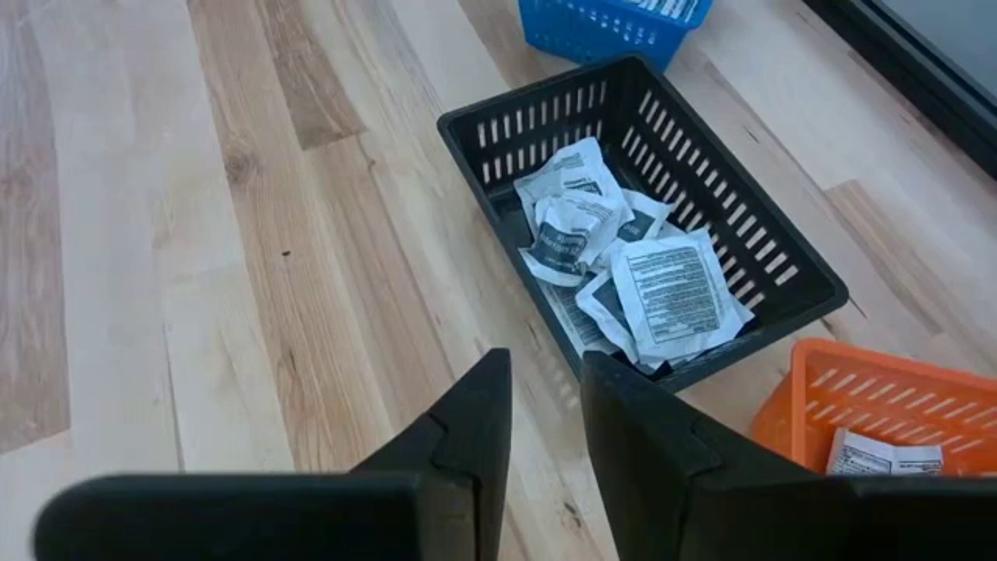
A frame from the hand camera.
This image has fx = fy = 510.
**Question:** how far away is the white packet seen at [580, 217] from the gripper's fingertips in x, y and z? use millimeters and camera axes x right, y down, z forward, measuring from the fingertips.
**Answer:** (30, -50, 138)

